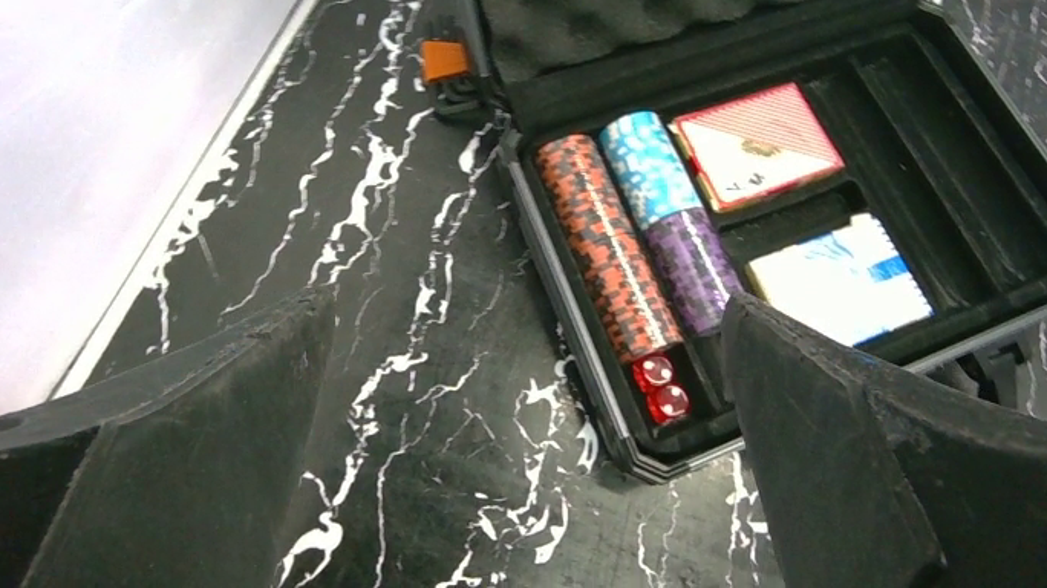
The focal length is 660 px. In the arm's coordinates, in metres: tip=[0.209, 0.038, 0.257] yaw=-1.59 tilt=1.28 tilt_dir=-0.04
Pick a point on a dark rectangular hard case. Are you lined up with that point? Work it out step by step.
Dark rectangular hard case: pixel (951, 173)
Spot straight below the gripper: (500, 425)
Gap right in the picture ≈ 0.298 m
Gap up in the picture ≈ 0.163 m
Picture right, in the arm's axes = (cos(yaw), sin(yaw)) = (cos(-1.59), sin(-1.59)) = (-0.019, -1.000)
Picture up, in the arm's axes = (-sin(yaw), cos(yaw)) = (1.000, -0.019)
Move = gap right · picture right + gap up · picture up = 0.298 · (-0.019, -1.000) + 0.163 · (1.000, -0.019) = (0.157, -0.301) m
Target = tip + move = (0.209, 0.038) + (0.157, -0.301) = (0.366, -0.263) m
Length of the move = √(0.157² + (-0.301)²) = 0.339 m
Lined up (within 0.02 m)? 0.339 ≥ 0.02, so no
